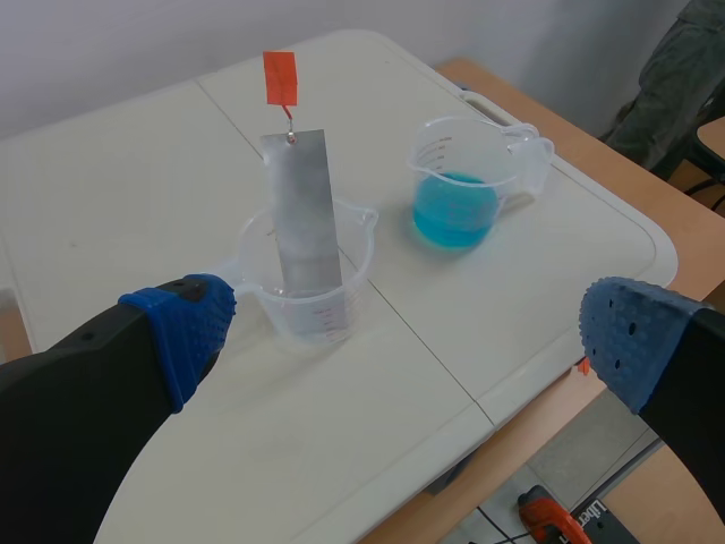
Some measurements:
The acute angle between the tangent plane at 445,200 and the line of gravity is 5 degrees.
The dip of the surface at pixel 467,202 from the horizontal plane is 87 degrees.
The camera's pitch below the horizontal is 53 degrees.
